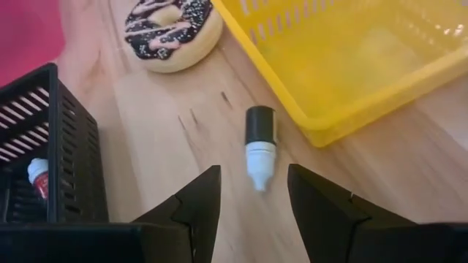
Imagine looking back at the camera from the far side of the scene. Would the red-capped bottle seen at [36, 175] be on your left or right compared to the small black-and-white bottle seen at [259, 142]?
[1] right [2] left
1
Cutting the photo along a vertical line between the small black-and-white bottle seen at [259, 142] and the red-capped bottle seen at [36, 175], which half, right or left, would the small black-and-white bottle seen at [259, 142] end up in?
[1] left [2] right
2
